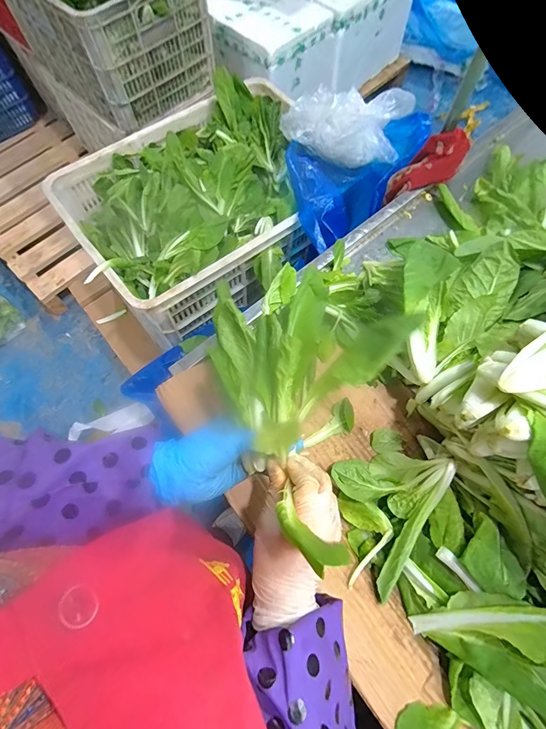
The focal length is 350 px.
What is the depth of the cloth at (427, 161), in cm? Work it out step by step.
Endpoints: (459, 127), (386, 204)
True span ≈ 17.7 cm
Span in the image = √((459 - 386)² + (204 - 127)²) = 106 px
Distance from the camera = focal length × true span / span in the image = 350 × 17.7 / 106 = 58.4 cm
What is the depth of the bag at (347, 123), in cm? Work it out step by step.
Endpoints: (283, 114), (408, 115)
True span ≈ 25.5 cm
Span in the image = √((408 - 283)² + (115 - 114)²) = 125 px
Distance from the camera = focal length × true span / span in the image = 350 × 25.5 / 125 = 71.4 cm
